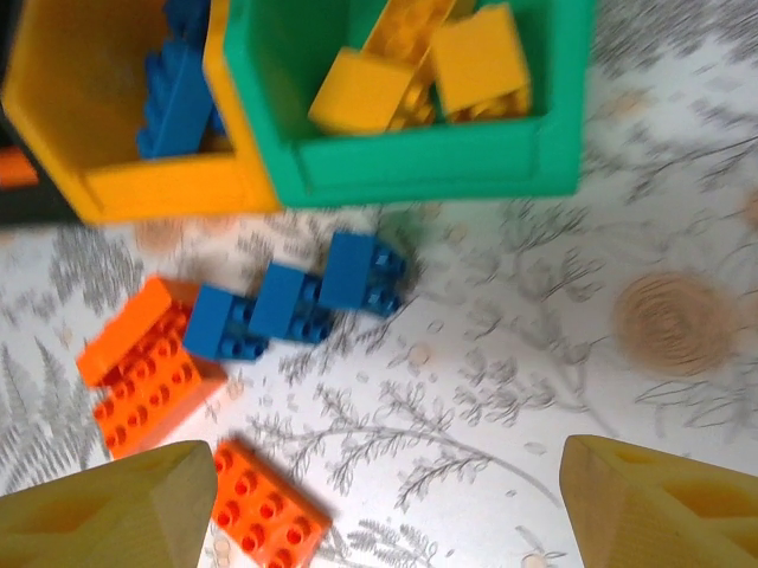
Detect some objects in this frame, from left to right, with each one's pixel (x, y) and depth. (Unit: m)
1. orange toy brick: [15, 169]; 0.273 m
2. black plastic bin: [40, 202]; 0.247 m
3. yellow plastic bin: [75, 85]; 0.227 m
4. orange toy brick: [161, 385]; 0.221 m
5. orange toy brick: [162, 304]; 0.214 m
6. blue toy brick: [179, 105]; 0.224 m
7. blue toy brick: [216, 123]; 0.236 m
8. blue toy brick: [217, 329]; 0.201 m
9. orange toy brick: [270, 521]; 0.198 m
10. green plastic bin: [278, 53]; 0.179 m
11. blue toy brick: [287, 308]; 0.191 m
12. yellow toy brick: [361, 92]; 0.192 m
13. blue toy brick: [363, 272]; 0.182 m
14. yellow toy brick: [404, 30]; 0.204 m
15. yellow toy brick: [479, 60]; 0.178 m

